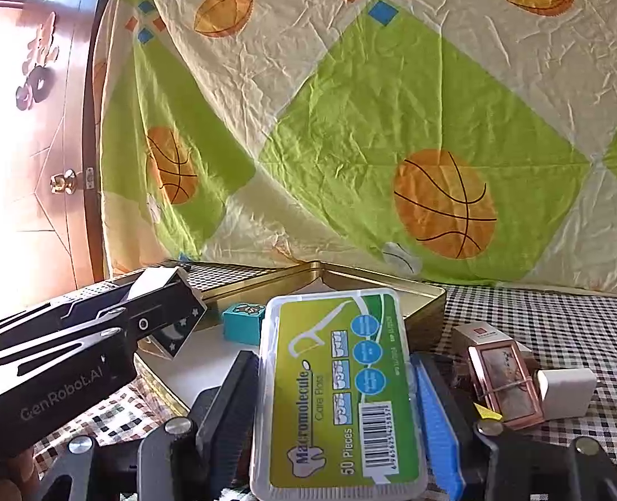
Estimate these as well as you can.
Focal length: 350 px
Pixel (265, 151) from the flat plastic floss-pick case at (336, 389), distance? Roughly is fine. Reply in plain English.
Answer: Roughly 52 centimetres.
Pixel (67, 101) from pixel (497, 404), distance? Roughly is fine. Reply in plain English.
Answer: Roughly 106 centimetres.
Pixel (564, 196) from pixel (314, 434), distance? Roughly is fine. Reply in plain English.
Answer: Roughly 49 centimetres.
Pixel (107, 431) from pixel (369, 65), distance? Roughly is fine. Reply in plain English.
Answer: Roughly 54 centimetres.
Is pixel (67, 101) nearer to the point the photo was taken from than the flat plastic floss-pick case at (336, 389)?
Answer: no
